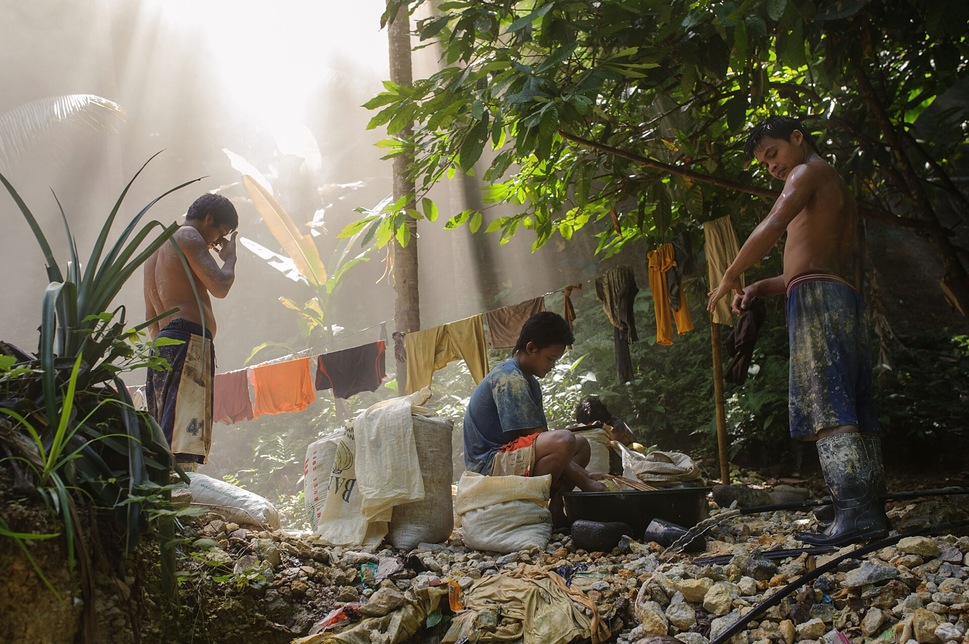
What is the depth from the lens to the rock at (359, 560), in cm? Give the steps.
Opposite edges: (340, 560), (378, 556)
Actual size across the line of sight ~ 18.9 cm
Apparent size = sqrt((378 - 340)**2 + (560 - 556)**2) = 38 px
Focal length ~ 590 px
Distance = focal length * actual size / apparent size = 590 * 18.9 / 38 = 293.4 cm
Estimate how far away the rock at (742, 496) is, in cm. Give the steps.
Opposite edges: (712, 495), (769, 496)
Actual size across the line of sight ~ 37.7 cm
Apparent size = sqrt((769 - 712)**2 + (496 - 495)**2) = 57 px
Distance = focal length * actual size / apparent size = 590 * 37.7 / 57 = 390.2 cm
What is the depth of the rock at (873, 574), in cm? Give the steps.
Opposite edges: (841, 582), (897, 571)
Actual size across the line of sight ~ 19.6 cm
Apparent size = sqrt((897 - 841)**2 + (582 - 571)**2) = 57 px
Distance = focal length * actual size / apparent size = 590 * 19.6 / 57 = 202.9 cm
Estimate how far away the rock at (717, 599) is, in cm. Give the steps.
Opposite edges: (717, 582), (717, 616)
Actual size across the line of sight ~ 12.1 cm
Apparent size = 616 - 582 = 34 px
Distance = focal length * actual size / apparent size = 590 * 12.1 / 34 = 210.0 cm
